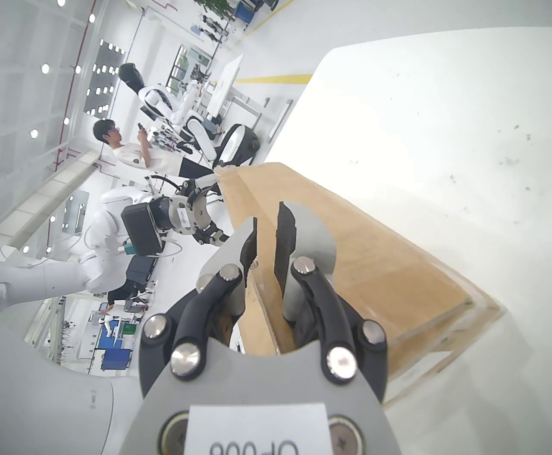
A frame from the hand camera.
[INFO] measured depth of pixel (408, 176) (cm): 32
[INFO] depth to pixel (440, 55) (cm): 32
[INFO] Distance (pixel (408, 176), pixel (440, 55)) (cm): 23
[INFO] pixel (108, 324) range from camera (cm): 454
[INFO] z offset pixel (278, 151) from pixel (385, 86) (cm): 33
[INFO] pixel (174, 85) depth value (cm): 653
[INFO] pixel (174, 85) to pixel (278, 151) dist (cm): 772
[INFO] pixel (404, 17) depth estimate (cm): 118
